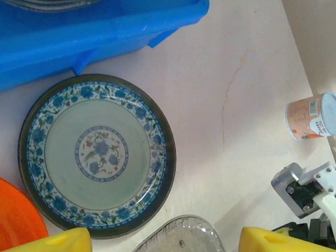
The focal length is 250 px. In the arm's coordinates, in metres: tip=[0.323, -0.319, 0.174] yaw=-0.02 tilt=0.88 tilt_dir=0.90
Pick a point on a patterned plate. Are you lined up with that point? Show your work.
Patterned plate: at (97, 154)
Going straight down, the gripper lands at: (66, 219)
Offset right in the picture ≈ 0.028 m
Offset up in the picture ≈ 0.058 m
Picture right, in the arm's axes = (cos(yaw), sin(yaw)) = (cos(-0.02), sin(-0.02)) = (1.000, -0.020)
Picture up, in the arm's axes = (-sin(yaw), cos(yaw)) = (0.020, 1.000)
Move = offset right · picture right + offset up · picture up = 0.028 · (1.000, -0.020) + 0.058 · (0.020, 1.000) = (0.029, 0.057) m
New position = tip + move = (0.323, -0.319) + (0.029, 0.057) = (0.352, -0.262) m
Length of the move = √(0.029² + 0.057²) = 0.064 m
Lined up (within 0.02 m)? 0.064 ≥ 0.02, so no
